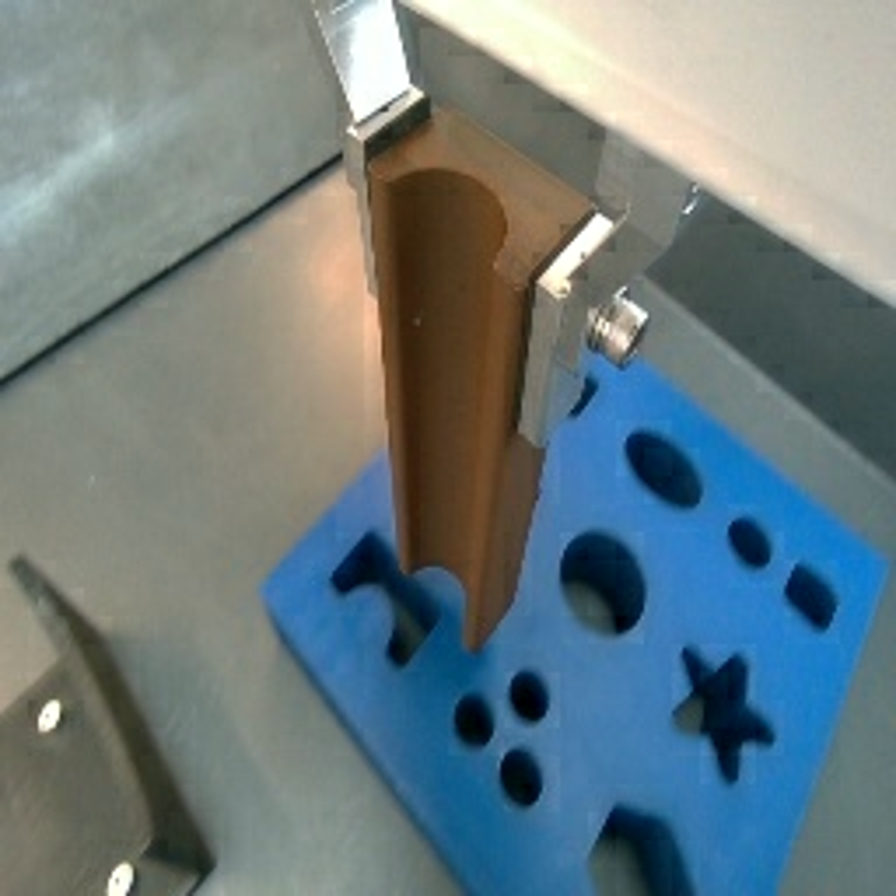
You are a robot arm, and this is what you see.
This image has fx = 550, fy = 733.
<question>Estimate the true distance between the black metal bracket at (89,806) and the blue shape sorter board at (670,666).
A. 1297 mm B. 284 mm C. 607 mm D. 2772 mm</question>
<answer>B</answer>
